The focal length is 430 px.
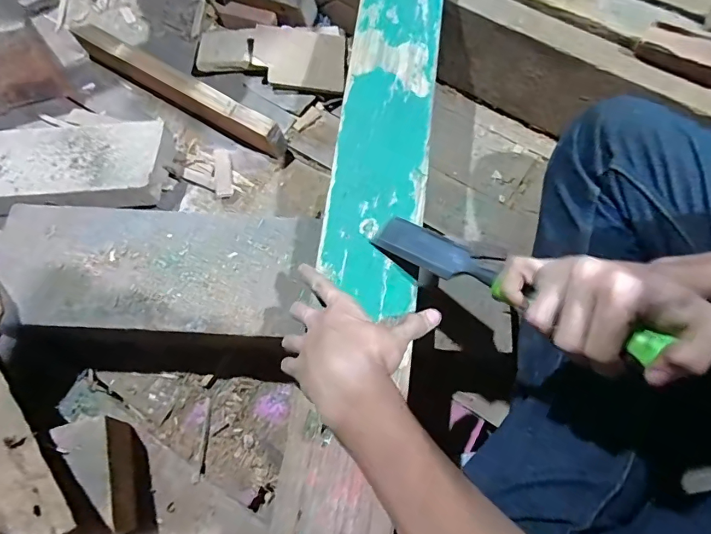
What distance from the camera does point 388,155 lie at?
45.4 centimetres

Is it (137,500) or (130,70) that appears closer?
(137,500)

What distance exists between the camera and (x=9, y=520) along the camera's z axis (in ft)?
1.04

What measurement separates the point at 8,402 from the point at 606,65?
75.9cm

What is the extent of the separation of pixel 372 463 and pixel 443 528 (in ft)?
0.17

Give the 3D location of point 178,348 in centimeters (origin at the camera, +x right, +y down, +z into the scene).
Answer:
(-20.5, 9.4, 50.1)

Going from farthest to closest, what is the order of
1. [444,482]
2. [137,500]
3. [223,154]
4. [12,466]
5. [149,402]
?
[223,154] > [149,402] > [137,500] > [12,466] > [444,482]

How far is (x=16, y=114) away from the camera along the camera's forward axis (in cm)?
69.0

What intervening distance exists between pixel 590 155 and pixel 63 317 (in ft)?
1.90

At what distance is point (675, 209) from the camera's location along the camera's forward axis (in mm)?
425

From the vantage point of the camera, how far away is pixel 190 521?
17.83 inches

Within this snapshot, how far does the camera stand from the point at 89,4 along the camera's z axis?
0.80m

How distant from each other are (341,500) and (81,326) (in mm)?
319

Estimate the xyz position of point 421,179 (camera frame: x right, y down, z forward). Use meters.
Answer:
(0.068, -0.089, 0.445)

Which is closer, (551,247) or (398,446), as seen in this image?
(398,446)

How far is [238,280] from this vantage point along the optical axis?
0.48 m

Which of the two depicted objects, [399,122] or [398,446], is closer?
[398,446]

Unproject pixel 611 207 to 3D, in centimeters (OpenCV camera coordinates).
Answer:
(26.5, -6.2, 44.9)

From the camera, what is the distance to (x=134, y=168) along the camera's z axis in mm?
561

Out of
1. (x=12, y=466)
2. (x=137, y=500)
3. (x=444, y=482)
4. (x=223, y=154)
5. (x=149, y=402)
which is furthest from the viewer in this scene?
(x=223, y=154)

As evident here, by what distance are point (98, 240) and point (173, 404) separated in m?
0.21

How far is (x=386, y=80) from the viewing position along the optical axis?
1.611ft

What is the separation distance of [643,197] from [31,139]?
751 millimetres
